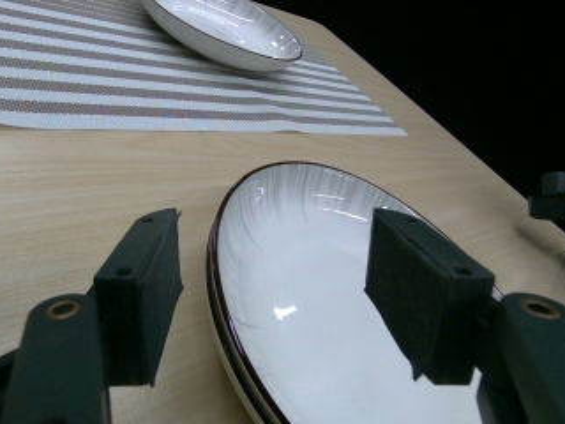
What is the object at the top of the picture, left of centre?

It is a shallow white dish with a dark rim.

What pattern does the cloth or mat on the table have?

Grey-brown and white stripes

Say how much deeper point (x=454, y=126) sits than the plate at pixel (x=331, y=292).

Close to 559 millimetres.

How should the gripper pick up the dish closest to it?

Grip it gently by the rim and keep it level, since it looks breakable.

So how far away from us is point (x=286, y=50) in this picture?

It's 414 millimetres away.

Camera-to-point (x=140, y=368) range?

It's roughly 72 millimetres from the lens.

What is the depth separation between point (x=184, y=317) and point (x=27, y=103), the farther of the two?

Roughly 37 millimetres.

